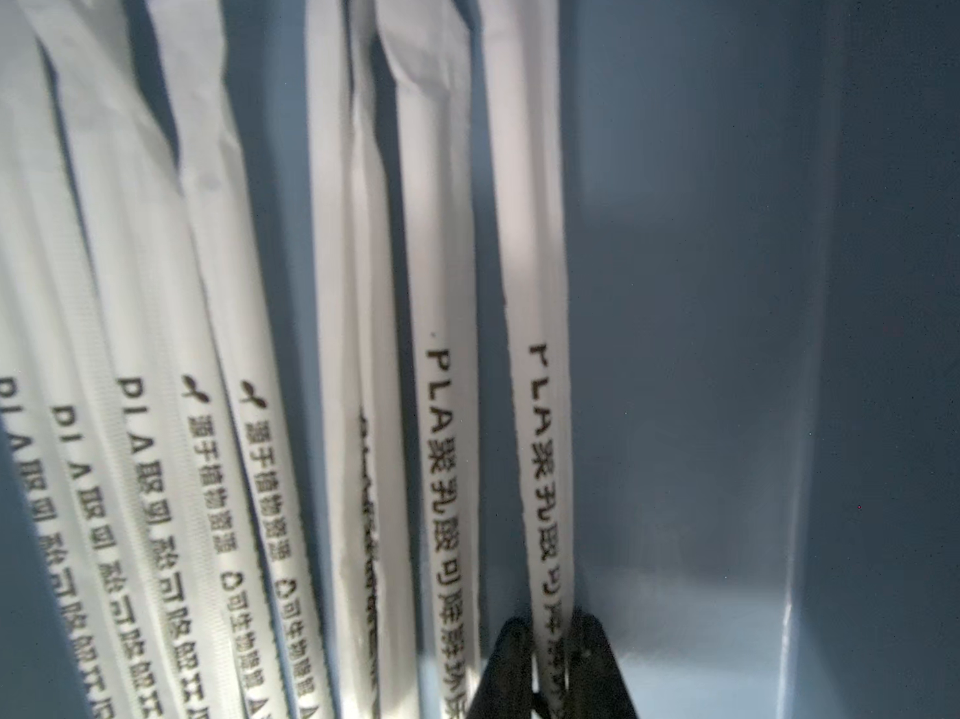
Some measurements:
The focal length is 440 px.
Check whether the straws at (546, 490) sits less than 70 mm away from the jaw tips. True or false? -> True
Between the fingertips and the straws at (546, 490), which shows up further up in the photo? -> The straws at (546, 490)
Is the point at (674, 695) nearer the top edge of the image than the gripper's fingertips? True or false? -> False
